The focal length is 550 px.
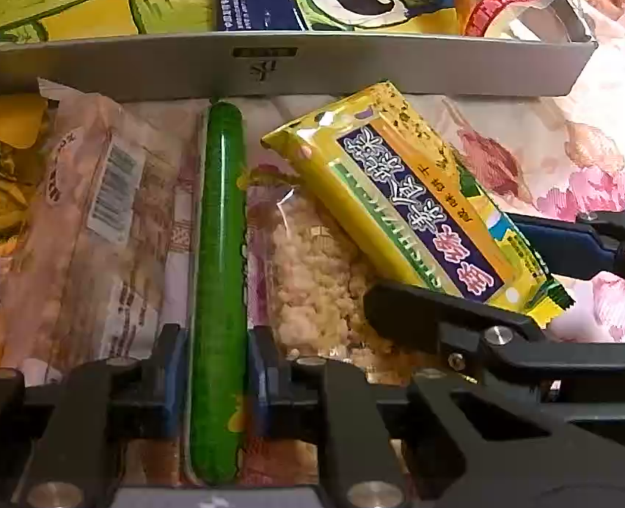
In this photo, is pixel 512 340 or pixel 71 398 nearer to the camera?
pixel 71 398

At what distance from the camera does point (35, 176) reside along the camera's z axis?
0.162 m

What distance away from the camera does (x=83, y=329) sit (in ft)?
0.407

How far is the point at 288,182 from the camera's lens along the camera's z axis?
0.182 metres

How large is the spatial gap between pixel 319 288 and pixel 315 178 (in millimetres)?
35

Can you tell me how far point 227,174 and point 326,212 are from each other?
0.036 metres

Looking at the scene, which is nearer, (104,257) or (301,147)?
(104,257)

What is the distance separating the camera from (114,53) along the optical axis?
17.4 cm

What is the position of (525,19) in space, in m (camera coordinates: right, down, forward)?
(0.126, -0.127, 0.271)

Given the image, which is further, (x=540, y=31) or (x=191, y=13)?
(x=540, y=31)

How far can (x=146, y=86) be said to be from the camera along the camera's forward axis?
0.627 feet

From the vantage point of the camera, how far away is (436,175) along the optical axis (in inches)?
7.03

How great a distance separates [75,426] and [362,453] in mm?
42

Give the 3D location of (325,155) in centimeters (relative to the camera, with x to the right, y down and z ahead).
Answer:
(0.4, -3.1, 17.3)

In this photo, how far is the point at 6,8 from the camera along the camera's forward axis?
216mm

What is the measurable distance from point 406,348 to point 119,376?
0.089 meters

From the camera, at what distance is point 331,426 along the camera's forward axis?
81mm

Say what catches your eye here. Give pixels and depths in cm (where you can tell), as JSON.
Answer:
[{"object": "green sausage", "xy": [218, 255], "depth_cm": 16.4}, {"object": "silver tray", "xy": [29, 75], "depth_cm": 17.0}, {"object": "clear cracker packet", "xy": [94, 225]}, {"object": "yellow cracker packet", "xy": [417, 196], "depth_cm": 17.3}]
